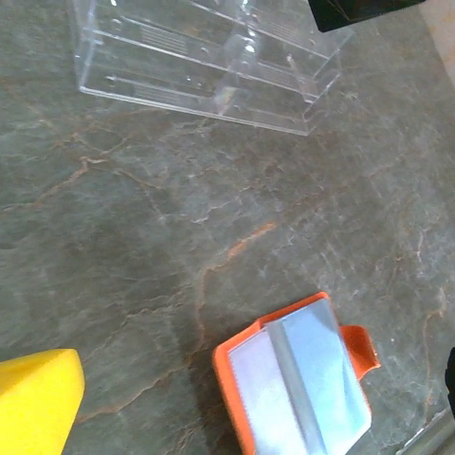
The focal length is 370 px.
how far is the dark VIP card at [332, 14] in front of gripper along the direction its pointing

Around 5.5 inches to go.

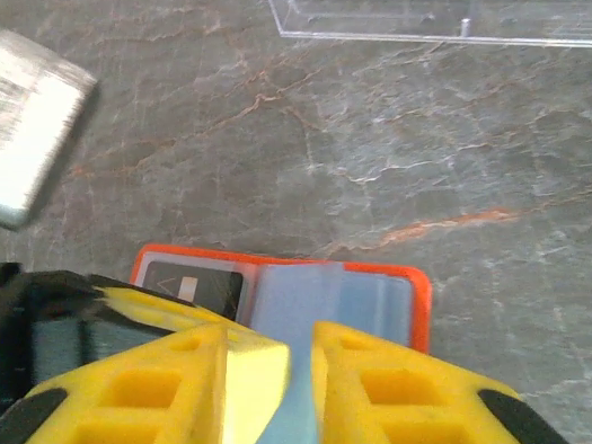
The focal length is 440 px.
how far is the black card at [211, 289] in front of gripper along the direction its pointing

Around 3.3 inches to go.

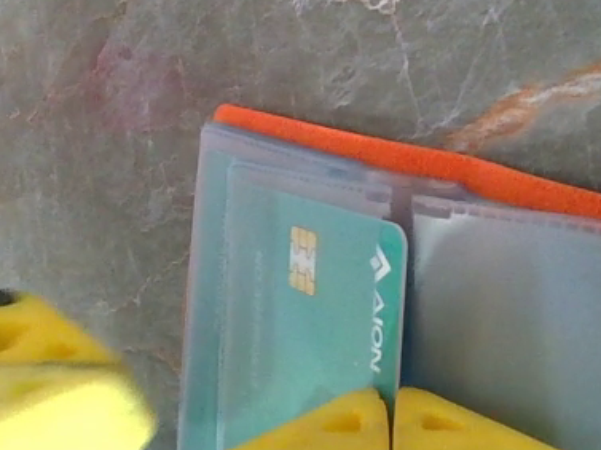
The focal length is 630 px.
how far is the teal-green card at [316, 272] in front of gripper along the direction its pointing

Around 0.8 inches to go.

